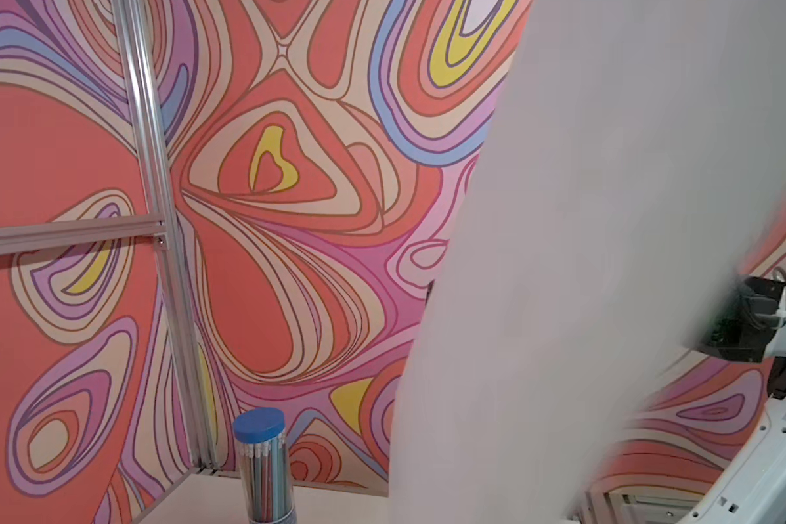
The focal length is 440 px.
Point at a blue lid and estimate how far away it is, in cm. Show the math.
Position in the image: (258, 423)
Opposite edges: (233, 430), (284, 420)
Size in the image = √((284 - 233)² + (430 - 420)²) = 52 px
Physical size ≈ 6.8 cm
Distance from the camera = focal length · physical size / size in the image = 440 · 6.8 / 52 = 57.5 cm
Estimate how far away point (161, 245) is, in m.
0.805
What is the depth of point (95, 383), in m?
0.709
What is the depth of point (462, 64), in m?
0.621
